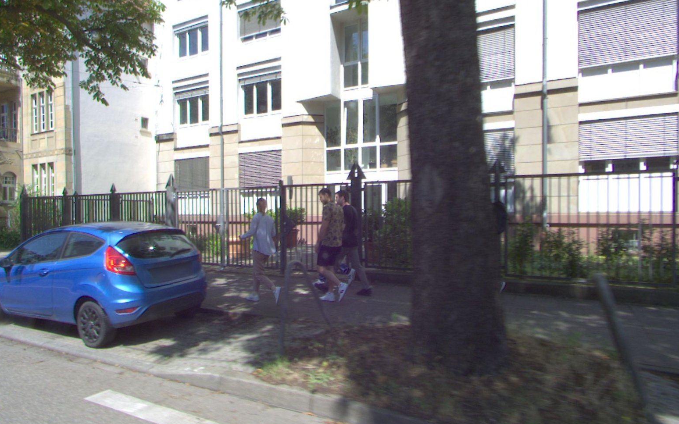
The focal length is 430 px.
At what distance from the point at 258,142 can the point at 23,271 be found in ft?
39.7

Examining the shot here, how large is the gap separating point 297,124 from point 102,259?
39.1ft

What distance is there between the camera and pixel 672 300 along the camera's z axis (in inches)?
259

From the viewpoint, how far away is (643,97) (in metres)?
11.7

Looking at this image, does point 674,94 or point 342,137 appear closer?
point 674,94

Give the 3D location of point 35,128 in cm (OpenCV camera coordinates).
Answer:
(-1823, -481, 2474)

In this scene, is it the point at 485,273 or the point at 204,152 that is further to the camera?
the point at 204,152

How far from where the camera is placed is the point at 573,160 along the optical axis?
40.7ft

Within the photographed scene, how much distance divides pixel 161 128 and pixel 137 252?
16.0 meters

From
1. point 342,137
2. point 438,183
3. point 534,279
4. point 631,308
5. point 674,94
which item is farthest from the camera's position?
point 342,137

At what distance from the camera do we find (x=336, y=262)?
6964mm

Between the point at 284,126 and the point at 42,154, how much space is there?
55.7ft

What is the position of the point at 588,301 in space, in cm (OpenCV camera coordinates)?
(385, 134, 695)

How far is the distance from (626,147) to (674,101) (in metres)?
1.41

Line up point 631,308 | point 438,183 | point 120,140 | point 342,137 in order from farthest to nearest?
1. point 120,140
2. point 342,137
3. point 631,308
4. point 438,183

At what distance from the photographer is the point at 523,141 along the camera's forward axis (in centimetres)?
1294

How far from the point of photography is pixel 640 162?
40.4 ft

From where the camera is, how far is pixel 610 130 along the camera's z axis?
12.1 metres

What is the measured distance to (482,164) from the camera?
362 cm

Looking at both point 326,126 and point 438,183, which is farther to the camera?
point 326,126

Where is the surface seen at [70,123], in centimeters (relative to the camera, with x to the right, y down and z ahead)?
(-1510, -480, 2330)

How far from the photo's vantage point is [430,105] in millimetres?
3665

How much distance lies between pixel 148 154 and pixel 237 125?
1350 centimetres
